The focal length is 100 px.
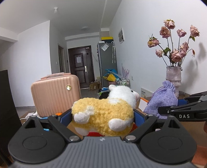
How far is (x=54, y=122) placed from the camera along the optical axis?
8.0cm

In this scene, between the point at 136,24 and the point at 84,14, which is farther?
the point at 84,14

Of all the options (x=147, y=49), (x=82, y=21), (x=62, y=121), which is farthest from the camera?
(x=82, y=21)

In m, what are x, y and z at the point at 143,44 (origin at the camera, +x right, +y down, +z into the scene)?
(0.620, -0.645, 1.302)

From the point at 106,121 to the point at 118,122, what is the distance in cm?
1.5

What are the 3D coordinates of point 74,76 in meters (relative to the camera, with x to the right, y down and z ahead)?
(-0.154, -0.052, 0.514)

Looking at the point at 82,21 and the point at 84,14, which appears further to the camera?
the point at 82,21

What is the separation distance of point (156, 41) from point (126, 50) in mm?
1764

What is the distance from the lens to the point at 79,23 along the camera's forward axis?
2.877 m

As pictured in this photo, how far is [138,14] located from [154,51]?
69.6cm

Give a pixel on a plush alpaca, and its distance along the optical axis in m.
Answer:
(103,113), 0.119 m

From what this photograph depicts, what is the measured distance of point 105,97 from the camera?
52.37 inches

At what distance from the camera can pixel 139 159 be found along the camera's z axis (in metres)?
0.038

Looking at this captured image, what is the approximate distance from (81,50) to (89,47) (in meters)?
0.377

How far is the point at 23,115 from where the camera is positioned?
1.761 feet

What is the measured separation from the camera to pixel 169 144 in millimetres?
43

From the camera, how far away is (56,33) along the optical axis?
2.786 metres

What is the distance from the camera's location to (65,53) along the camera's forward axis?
3889 mm
